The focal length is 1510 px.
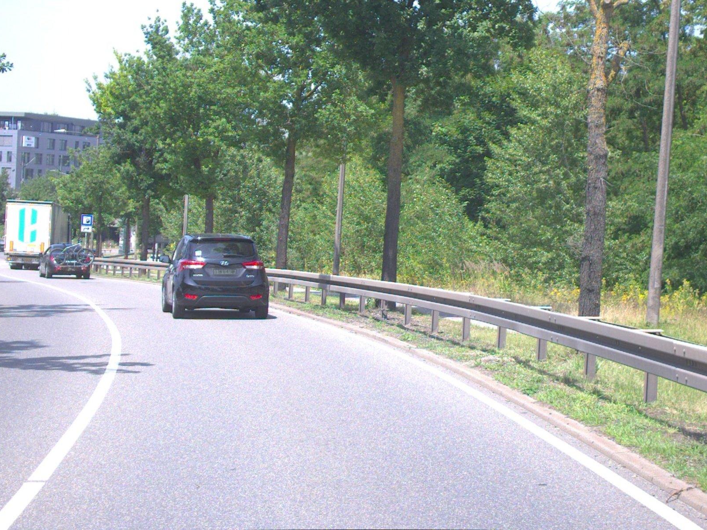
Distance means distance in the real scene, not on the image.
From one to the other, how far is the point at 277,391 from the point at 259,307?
492 inches

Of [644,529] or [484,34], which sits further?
[484,34]

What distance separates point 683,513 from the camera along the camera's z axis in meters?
8.61

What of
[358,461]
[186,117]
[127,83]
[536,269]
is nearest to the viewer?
[358,461]

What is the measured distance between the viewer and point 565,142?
42.0 metres

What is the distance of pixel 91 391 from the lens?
1496cm

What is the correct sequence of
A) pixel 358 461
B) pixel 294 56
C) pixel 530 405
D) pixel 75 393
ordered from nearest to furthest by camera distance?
pixel 358 461 → pixel 530 405 → pixel 75 393 → pixel 294 56

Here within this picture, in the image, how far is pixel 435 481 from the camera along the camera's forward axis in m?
9.61

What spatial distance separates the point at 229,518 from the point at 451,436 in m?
3.60

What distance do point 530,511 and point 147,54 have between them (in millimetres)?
57216

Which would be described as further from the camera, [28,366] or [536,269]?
[536,269]

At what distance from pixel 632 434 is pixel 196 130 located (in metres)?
43.8

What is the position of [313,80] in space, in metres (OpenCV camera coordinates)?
(-1.00, -4.66, 38.35)

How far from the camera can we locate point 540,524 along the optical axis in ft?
26.6

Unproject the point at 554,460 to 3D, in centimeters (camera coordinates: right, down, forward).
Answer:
(139, 134, 1047)

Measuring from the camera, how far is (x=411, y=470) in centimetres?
1011

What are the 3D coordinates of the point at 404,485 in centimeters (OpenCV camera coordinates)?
(32, 137, 947)

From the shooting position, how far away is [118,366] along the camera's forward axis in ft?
57.8

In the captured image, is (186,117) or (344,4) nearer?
(344,4)

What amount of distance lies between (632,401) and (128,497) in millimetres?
5831

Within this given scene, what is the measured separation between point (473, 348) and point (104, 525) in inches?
437

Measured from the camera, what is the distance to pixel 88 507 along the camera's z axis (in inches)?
343

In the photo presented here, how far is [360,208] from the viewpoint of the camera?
192ft
